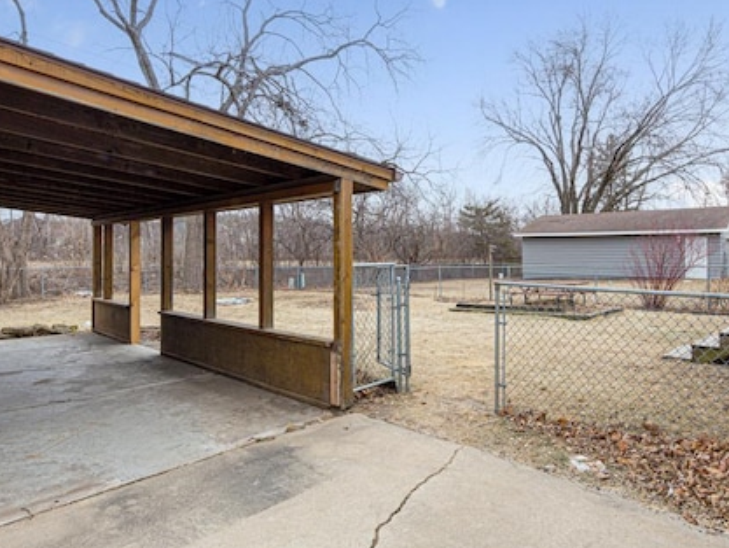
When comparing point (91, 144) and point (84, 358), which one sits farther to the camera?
point (84, 358)

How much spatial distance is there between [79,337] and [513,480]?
26.8 feet

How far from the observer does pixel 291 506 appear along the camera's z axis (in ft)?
9.10

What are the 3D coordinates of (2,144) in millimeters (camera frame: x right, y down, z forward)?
(-2784, -1002, 3917)

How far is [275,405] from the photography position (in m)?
4.71

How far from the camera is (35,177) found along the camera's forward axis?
541cm

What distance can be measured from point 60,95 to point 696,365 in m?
6.81

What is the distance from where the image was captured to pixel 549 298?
1315 centimetres

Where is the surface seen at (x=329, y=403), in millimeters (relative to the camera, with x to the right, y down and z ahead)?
(-304, 1127, 4544)

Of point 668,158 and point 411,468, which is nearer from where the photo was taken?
point 411,468

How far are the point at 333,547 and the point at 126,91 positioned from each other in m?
2.76

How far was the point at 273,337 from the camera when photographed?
517cm

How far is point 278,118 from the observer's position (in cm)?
1476

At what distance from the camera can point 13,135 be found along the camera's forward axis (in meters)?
3.76

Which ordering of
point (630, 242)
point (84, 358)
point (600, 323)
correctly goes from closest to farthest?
point (84, 358) → point (600, 323) → point (630, 242)

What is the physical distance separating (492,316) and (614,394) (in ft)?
21.5

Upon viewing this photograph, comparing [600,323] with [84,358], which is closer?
[84,358]

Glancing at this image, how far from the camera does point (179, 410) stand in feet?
15.0

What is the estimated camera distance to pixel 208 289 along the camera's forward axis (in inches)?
249

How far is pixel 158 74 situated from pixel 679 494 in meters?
17.9

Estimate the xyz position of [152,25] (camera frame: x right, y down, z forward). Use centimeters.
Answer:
(-704, -828, 1665)

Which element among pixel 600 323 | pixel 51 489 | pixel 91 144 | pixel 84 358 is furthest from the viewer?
pixel 600 323

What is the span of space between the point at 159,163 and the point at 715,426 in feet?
16.4
